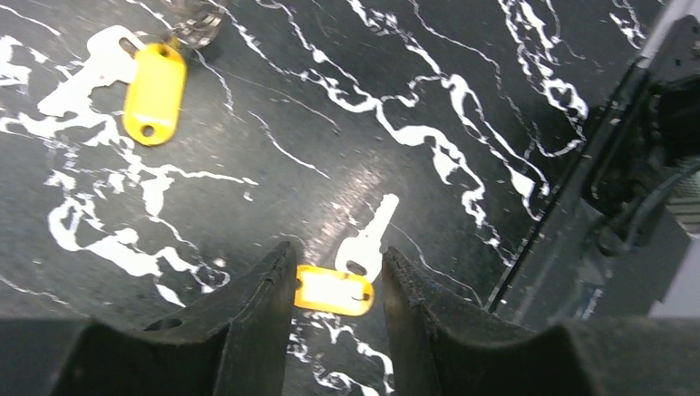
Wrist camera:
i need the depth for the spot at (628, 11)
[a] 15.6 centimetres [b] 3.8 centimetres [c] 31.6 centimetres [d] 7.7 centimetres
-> [c]
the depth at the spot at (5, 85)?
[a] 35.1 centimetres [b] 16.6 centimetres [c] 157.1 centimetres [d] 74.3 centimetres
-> [b]
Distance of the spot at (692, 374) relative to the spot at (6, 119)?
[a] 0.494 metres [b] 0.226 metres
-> [b]
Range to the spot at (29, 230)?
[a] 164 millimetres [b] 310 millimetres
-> [a]
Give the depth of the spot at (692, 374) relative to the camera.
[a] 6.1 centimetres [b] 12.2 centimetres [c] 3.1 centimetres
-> [c]
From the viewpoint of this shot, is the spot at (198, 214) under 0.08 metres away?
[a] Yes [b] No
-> [b]
